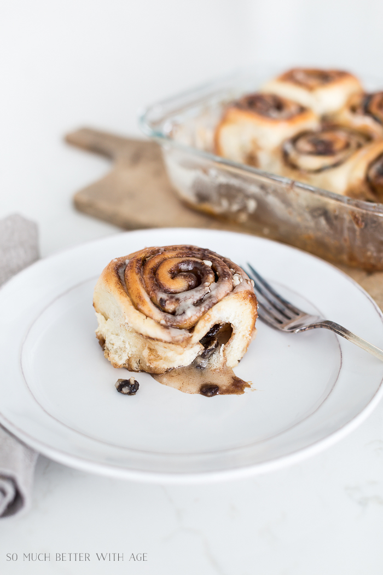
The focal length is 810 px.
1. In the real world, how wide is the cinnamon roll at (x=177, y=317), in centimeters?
roughly 8.4 cm
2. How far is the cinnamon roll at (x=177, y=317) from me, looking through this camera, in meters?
roughly 0.402 m
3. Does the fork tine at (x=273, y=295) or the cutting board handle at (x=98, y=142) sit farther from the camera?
the cutting board handle
